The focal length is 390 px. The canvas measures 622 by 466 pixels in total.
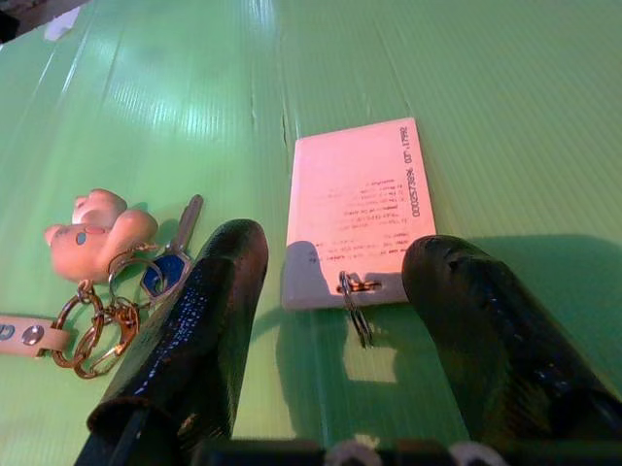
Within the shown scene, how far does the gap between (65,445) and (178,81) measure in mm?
186

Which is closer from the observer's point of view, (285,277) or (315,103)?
(285,277)

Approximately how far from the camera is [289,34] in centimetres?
21.5

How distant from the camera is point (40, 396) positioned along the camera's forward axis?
0.464 feet

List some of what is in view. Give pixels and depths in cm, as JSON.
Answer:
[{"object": "white card", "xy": [358, 211], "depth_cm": 13.4}]

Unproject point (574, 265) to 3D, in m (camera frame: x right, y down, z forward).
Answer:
(0.074, 0.011, 0.107)

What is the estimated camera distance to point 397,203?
0.131m

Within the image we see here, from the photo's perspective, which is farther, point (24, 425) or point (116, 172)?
point (116, 172)

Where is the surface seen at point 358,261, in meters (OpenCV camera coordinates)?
(0.016, 0.011, 0.123)

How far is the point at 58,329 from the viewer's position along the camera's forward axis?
0.150 metres

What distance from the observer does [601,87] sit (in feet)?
0.442

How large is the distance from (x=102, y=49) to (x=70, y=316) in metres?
0.220

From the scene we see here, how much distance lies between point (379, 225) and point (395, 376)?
4.7 centimetres

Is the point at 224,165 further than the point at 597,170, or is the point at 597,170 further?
the point at 224,165

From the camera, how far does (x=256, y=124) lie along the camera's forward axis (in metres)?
0.183

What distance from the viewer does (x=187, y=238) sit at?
154 mm

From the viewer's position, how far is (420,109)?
155 mm

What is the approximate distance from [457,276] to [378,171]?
0.226 feet
